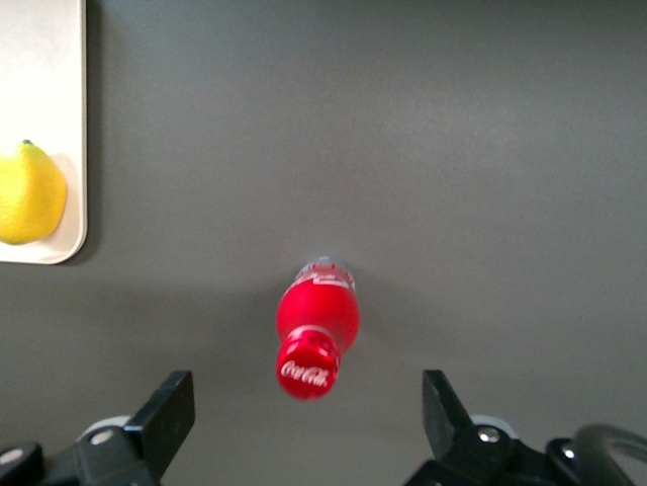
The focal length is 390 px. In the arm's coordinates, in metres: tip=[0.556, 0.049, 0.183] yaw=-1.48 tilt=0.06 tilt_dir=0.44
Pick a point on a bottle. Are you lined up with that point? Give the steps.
Bottle: at (315, 328)
Where the gripper would land: (307, 361)
Offset right in the picture ~ 0.003 m
Offset up in the picture ~ 0.009 m
Picture right, in the arm's axes = (cos(yaw), sin(yaw)) = (cos(-1.48), sin(-1.48)) = (0.091, -0.996)
Picture up, in the arm's axes = (-sin(yaw), cos(yaw)) = (0.996, 0.091)
Move = offset right * picture right + offset up * picture up = 0.003 * (0.091, -0.996) + 0.009 * (0.996, 0.091) = (0.009, -0.002) m
Goal = tip + move = (0.556, 0.049) + (0.009, -0.002) = (0.565, 0.047) m
Distance to move = sqrt(0.009**2 + (-0.002)**2) = 0.009 m
Lined up (within 0.02 m)? 0.009 < 0.02, so yes
